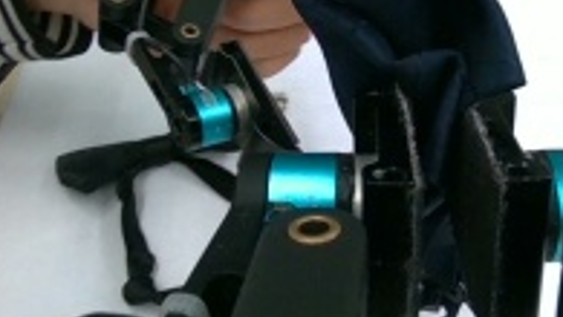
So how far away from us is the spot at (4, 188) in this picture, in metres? 0.365 m.
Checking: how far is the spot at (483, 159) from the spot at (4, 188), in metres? 0.330 m.
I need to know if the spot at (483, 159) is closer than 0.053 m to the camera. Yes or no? No.
